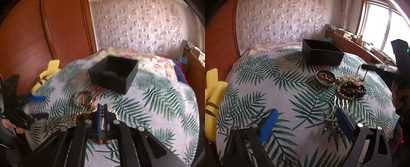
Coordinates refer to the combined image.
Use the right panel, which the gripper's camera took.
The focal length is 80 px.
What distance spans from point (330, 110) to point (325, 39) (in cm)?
193.4

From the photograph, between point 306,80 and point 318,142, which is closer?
point 318,142

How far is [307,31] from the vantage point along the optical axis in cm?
171.5

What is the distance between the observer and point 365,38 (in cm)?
114.9

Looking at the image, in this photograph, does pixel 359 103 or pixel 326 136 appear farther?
pixel 359 103

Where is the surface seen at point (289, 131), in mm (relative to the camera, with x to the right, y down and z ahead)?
(-29, 73, 113)

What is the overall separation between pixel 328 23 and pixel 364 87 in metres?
2.356

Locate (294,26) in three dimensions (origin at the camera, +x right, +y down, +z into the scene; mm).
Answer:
(-325, -1517, 1528)

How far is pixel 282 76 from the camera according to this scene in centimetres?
20.0

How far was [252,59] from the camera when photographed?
0.825 ft

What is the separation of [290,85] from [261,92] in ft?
0.235

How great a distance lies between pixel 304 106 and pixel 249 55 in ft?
1.139

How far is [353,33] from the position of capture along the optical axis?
4.624 ft

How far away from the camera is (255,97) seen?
5.68 inches

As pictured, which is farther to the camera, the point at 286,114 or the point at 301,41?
the point at 301,41

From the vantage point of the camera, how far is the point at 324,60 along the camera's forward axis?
0.806 feet

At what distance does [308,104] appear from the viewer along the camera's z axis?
0.154 m
